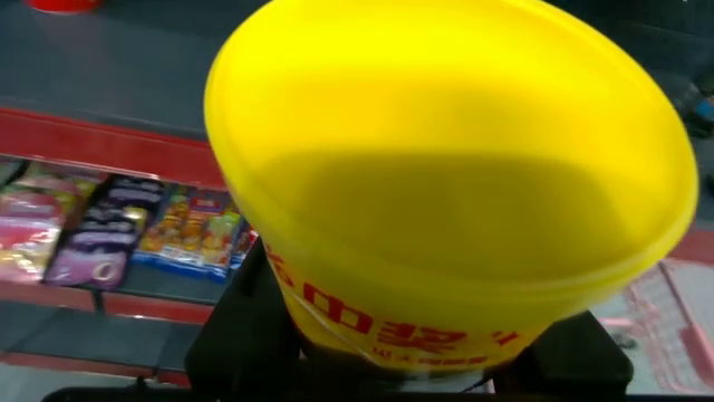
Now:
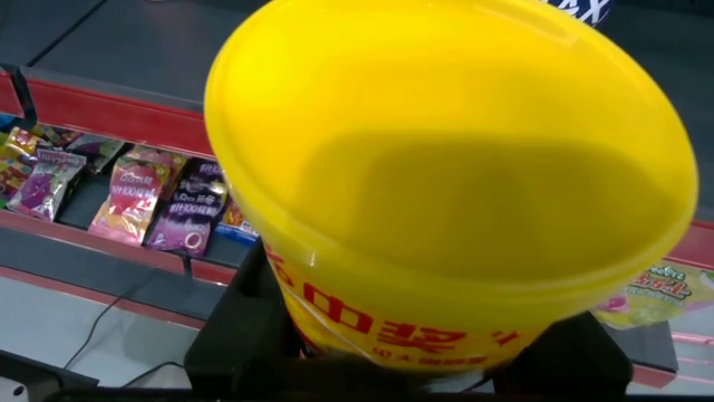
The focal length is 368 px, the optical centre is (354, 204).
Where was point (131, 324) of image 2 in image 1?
[24, 381]
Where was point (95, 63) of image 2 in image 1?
out of view
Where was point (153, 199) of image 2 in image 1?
[53, 229]
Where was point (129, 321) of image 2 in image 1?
[22, 377]
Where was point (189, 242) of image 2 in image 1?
[100, 274]
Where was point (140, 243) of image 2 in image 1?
[37, 281]
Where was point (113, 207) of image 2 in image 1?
[2, 241]
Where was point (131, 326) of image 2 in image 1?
[24, 383]
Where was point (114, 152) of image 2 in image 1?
[4, 179]
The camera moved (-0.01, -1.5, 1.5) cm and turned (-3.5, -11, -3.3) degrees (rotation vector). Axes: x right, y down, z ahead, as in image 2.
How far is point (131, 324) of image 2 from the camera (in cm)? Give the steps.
Match in image 1: (24, 381)
Lens distortion: small
With the camera's turn undone = (24, 381) rotated by (3.5, 11, 3.3) degrees = (132, 319)
Parallax in y = 319 − 324 = -5 px, too small to triangulate
Depth ≈ 109.9 cm
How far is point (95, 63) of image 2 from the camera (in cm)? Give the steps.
Match in image 1: out of view, so can't triangulate
Depth ≈ 33.7 cm
